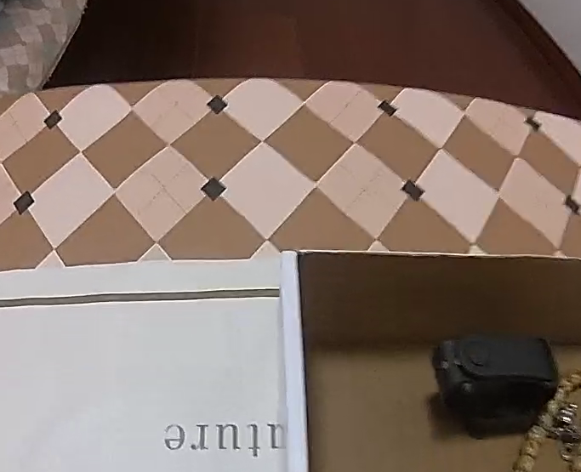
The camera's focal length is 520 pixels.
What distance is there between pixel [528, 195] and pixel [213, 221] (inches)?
8.1
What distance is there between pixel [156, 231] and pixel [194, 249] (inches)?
1.0
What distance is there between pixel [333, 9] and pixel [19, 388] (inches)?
56.5
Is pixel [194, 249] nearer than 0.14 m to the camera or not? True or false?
False
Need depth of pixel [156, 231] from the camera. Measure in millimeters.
286
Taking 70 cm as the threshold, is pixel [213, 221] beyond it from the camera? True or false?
False
